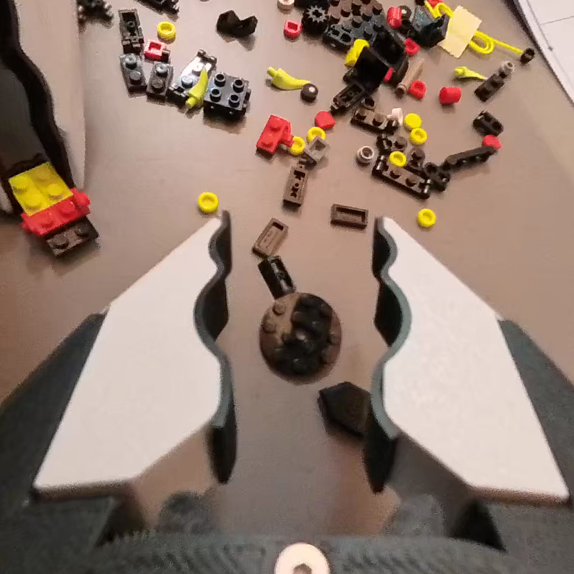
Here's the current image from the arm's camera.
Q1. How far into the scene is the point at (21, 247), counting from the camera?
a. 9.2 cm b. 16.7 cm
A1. b.

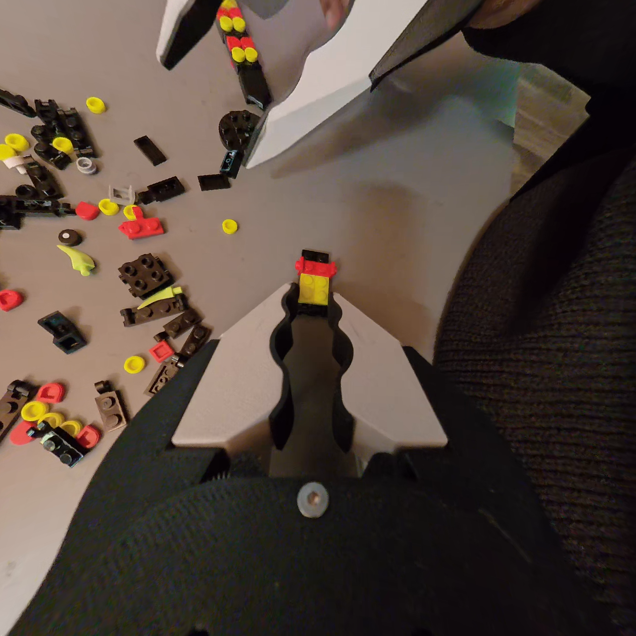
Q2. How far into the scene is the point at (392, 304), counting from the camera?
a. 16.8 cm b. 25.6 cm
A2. a.

